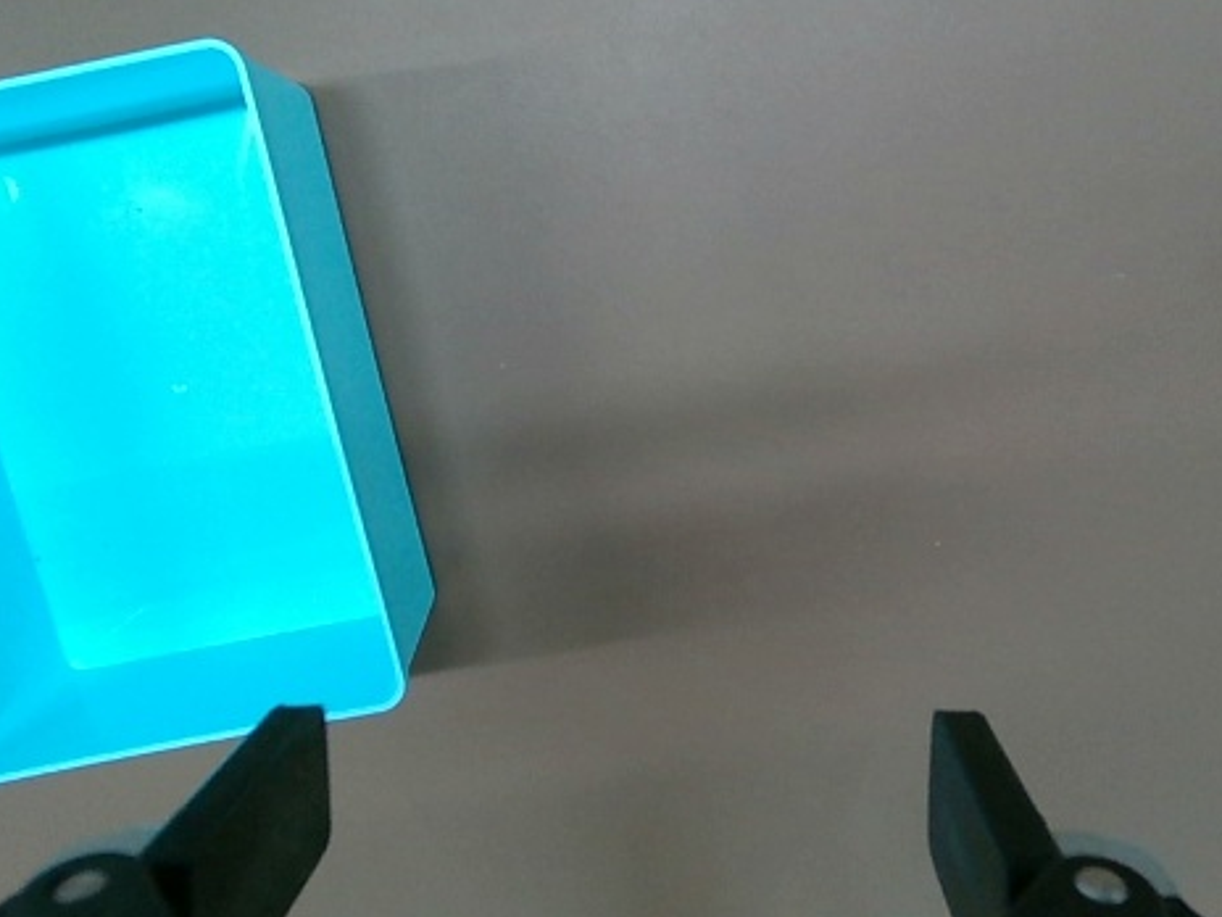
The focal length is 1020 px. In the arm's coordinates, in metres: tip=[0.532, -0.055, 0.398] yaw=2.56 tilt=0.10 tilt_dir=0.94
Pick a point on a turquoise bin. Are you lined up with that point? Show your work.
Turquoise bin: at (348, 357)
Going straight down, the gripper lands at: (682, 316)
Error right in the image ≈ -0.165 m
Error up in the image ≈ -0.008 m
Image right, in the arm's axes = (cos(yaw), sin(yaw)) = (cos(2.56), sin(2.56)) = (-0.836, 0.549)
Image up, in the arm's axes = (-sin(yaw), cos(yaw)) = (-0.549, -0.836)
Move = error right · image right + error up · image up = -0.165 · (-0.836, 0.549) + (-0.008) · (-0.549, -0.836) = (0.142, -0.084) m
Target = tip + move = (0.532, -0.055) + (0.142, -0.084) = (0.674, -0.139) m
Distance to move = √(0.142² + (-0.084)²) = 0.165 m
Lined up (within 0.02 m)? 0.165 ≥ 0.02, so no
